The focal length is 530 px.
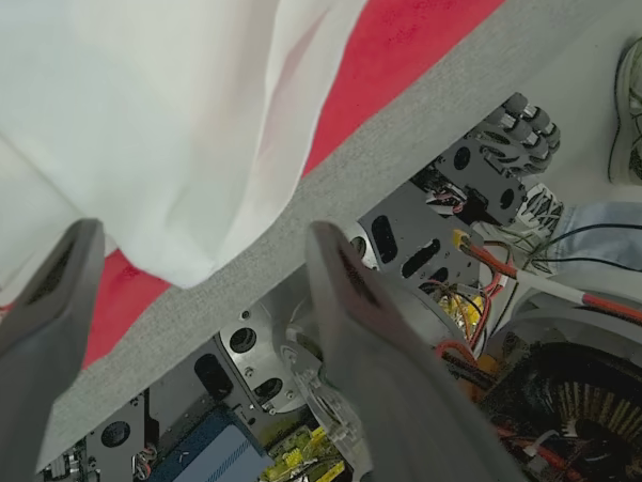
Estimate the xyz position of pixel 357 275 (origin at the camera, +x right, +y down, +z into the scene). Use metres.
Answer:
(0.006, 0.006, 0.093)

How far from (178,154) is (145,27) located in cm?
3.7

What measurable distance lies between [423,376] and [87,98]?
0.334 ft

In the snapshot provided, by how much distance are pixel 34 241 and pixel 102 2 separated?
65 mm

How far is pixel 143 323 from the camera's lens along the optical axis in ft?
0.588

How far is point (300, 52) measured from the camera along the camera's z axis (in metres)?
0.154

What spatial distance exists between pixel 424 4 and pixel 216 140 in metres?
0.098

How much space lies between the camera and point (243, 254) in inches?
7.86

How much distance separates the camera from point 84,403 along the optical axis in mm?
178

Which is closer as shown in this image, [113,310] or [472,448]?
[472,448]

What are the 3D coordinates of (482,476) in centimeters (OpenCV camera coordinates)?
(1.7, 2.5, 6.4)

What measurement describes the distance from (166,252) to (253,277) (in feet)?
0.197

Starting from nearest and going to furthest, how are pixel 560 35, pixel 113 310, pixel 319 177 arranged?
pixel 113 310, pixel 319 177, pixel 560 35

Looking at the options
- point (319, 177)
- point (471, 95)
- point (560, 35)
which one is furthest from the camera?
point (560, 35)

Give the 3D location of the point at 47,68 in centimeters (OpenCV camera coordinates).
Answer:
(-6.5, -4.2, 11.3)

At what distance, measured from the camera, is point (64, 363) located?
0.078 m

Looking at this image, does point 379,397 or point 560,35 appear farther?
point 560,35

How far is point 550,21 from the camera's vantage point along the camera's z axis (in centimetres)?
28.3

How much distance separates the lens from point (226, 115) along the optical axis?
149 millimetres

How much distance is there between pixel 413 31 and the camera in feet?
0.648

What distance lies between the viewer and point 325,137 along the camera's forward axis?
19.1 centimetres

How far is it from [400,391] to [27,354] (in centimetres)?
5.1

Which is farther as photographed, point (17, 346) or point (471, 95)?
point (471, 95)
